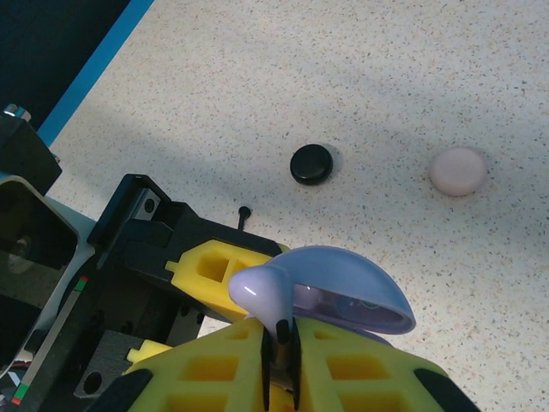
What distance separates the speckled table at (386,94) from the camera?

39.2 cm.

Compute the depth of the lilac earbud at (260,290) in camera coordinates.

7.9 cm.

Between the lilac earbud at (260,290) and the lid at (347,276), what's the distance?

2.8 cm.

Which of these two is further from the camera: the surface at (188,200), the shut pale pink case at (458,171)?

The surface at (188,200).

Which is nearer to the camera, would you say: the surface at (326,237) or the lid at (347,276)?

The lid at (347,276).

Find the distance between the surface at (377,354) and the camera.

6.8 cm.

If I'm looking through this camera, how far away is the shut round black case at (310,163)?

37.6 cm.

